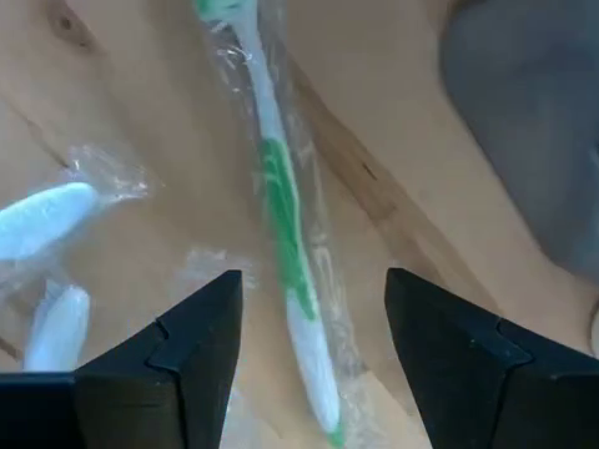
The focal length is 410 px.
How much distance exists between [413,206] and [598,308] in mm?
100

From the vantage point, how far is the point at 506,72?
0.465 ft

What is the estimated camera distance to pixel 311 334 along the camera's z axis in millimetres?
144

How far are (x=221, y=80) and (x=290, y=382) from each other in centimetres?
10.8

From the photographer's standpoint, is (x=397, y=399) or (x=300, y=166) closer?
(x=300, y=166)

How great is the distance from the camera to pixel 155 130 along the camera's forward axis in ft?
0.396

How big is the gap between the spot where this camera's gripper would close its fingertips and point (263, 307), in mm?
39

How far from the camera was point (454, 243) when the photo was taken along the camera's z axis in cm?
15.3

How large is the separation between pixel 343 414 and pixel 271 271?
68mm

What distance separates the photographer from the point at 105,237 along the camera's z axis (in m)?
0.123

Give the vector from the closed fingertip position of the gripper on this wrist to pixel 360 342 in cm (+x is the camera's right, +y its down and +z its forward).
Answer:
(1.6, 2.7, 4.4)

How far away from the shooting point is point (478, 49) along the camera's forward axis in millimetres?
138

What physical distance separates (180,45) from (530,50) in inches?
4.68

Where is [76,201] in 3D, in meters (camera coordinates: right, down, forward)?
(-0.064, -0.007, 0.113)

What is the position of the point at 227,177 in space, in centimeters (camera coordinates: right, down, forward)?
(-2.3, -1.5, 12.8)

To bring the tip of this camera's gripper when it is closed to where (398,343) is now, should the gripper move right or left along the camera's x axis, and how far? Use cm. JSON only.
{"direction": "right", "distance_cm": 1.8}

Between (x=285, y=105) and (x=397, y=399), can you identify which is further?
(x=397, y=399)

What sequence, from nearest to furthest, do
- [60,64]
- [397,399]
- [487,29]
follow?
[60,64], [487,29], [397,399]

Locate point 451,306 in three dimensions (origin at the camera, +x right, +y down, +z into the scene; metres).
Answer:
(0.031, 0.017, 0.083)

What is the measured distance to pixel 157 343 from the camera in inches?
2.52

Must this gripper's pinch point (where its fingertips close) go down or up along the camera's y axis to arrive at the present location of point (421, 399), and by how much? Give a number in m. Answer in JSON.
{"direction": "down", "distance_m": 0.021}

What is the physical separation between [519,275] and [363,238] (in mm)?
69

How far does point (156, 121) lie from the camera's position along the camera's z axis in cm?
12.0

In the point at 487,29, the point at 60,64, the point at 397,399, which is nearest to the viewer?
the point at 60,64

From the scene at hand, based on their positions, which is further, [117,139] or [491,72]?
[491,72]

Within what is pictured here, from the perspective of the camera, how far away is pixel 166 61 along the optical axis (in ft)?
0.384

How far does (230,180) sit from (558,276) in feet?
0.453
